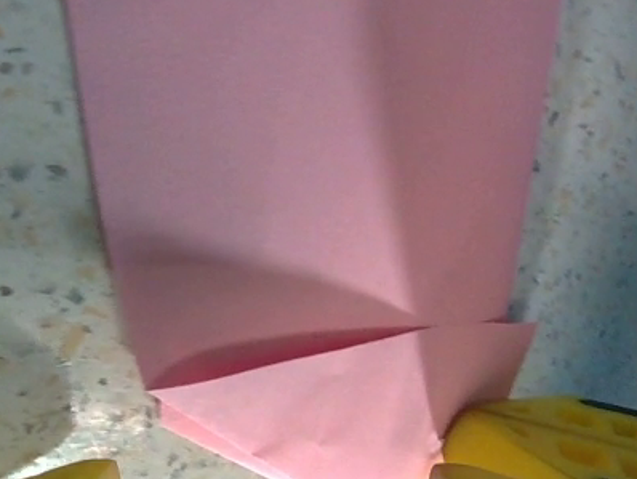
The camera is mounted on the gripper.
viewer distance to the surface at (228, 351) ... 11.1 cm
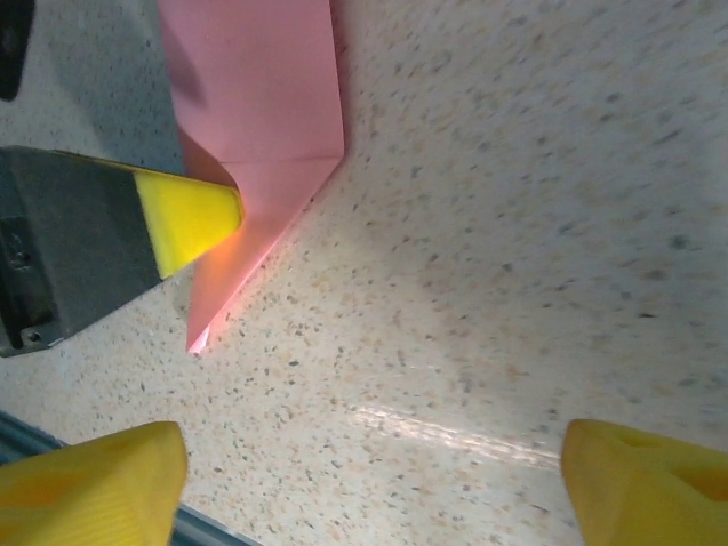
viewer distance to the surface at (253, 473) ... 21.9 cm
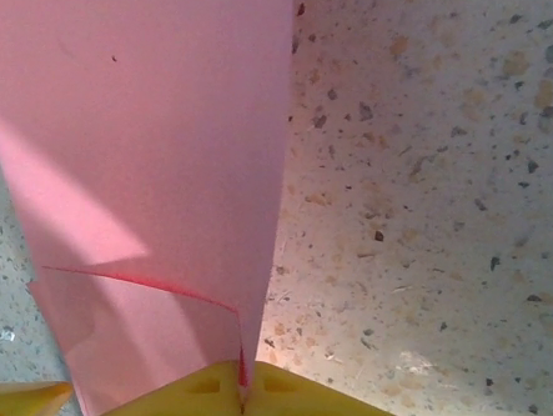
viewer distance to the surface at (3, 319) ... 18.0 cm
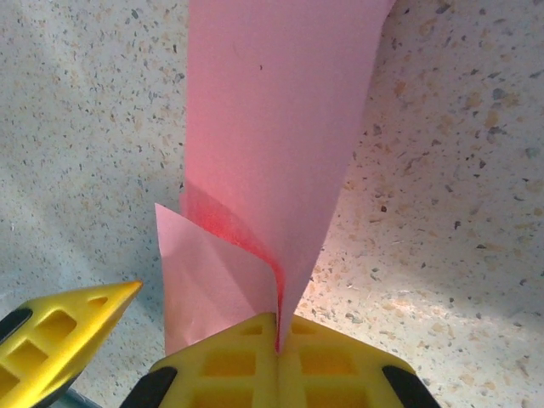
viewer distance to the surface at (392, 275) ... 11.4 cm
